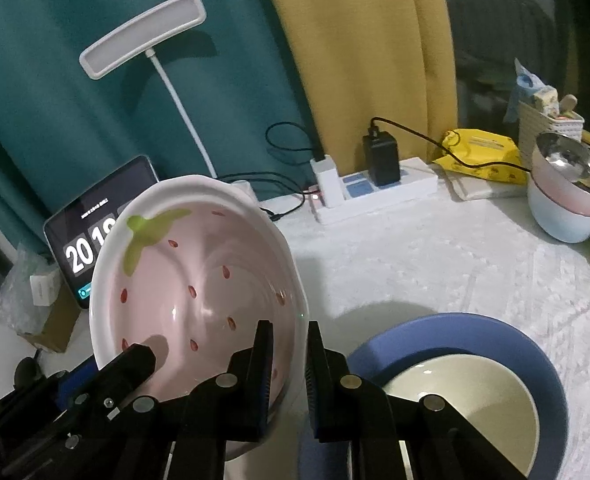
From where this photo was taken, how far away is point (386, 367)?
The depth is 15.5 cm.

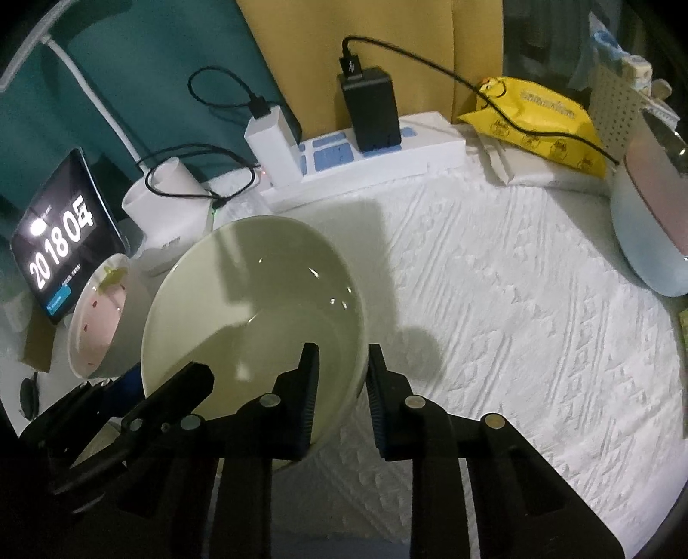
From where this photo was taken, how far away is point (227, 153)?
The depth is 25.5 cm.

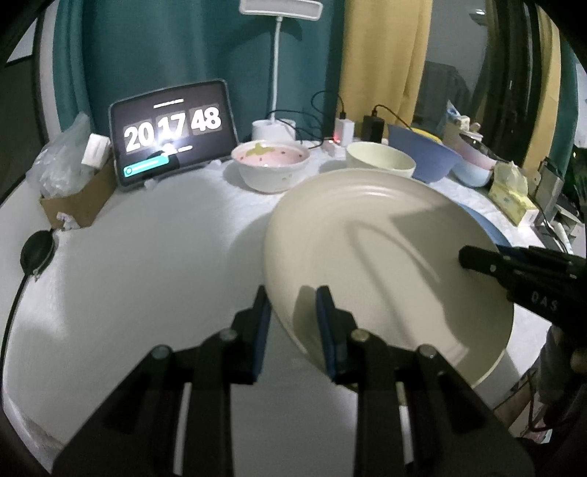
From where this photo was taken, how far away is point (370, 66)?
The depth is 37.4 cm.

